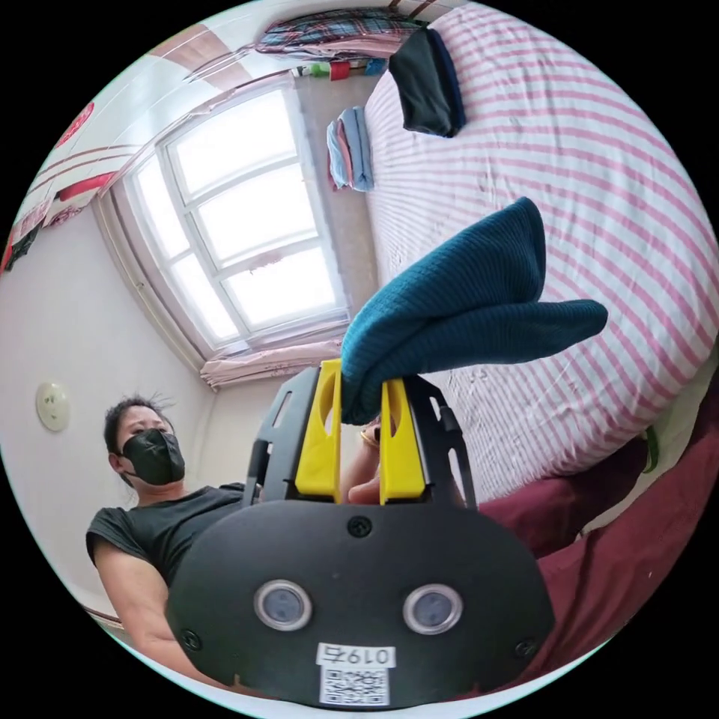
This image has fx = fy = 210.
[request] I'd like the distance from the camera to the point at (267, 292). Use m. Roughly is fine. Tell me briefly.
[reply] Looks like 2.2 m.
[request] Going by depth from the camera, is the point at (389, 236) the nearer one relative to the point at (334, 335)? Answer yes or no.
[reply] yes
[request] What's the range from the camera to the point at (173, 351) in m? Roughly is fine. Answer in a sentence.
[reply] I'd say 2.0 m.
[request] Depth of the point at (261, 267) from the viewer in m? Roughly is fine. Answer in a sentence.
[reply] I'd say 1.9 m.
